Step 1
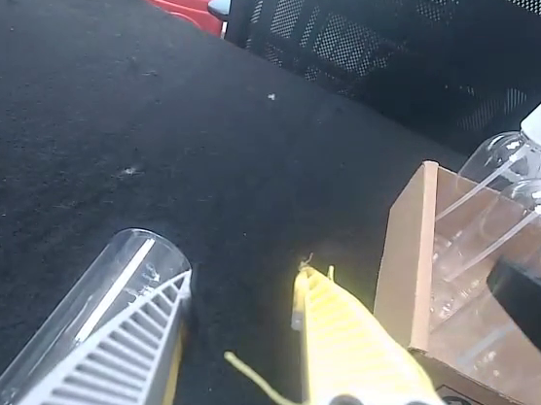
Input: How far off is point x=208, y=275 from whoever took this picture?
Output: 9.0 inches
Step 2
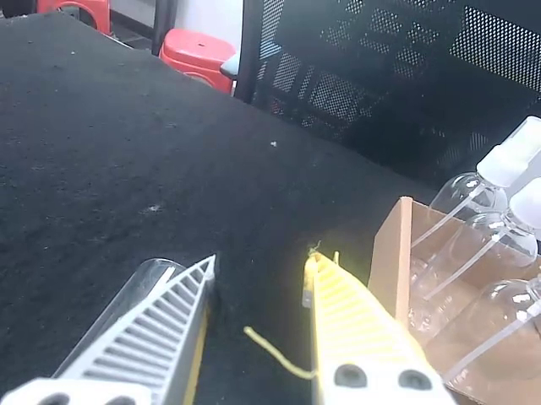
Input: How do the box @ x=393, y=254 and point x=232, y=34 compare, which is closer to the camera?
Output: the box @ x=393, y=254
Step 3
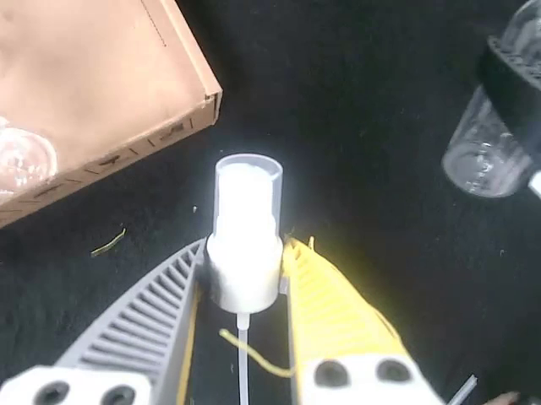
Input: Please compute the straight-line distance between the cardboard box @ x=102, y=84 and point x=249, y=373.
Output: 7.4 inches
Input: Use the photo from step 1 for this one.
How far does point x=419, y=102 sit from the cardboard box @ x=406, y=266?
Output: 14.6 inches
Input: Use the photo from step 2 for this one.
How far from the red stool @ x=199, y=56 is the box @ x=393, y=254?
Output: 35.5 inches
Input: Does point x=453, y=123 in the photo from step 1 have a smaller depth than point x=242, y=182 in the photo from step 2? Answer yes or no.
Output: no
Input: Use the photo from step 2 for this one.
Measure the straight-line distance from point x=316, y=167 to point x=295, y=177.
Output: 1.3 inches
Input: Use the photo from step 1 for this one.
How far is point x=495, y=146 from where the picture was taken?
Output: 9.8 inches
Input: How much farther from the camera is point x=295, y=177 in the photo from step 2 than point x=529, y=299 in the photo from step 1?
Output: 7.5 inches
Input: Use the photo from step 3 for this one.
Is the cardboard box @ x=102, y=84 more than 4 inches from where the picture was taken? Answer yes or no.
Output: yes
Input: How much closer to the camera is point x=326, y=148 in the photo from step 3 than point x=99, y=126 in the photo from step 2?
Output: 3.0 inches
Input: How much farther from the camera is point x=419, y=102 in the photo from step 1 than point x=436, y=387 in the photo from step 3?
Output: 12.6 inches
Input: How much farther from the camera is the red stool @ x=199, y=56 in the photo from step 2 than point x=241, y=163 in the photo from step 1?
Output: 28.2 inches
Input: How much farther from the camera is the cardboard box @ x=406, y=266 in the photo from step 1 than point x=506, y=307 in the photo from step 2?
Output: 1.6 inches
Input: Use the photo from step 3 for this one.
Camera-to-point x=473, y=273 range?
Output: 9.5 inches
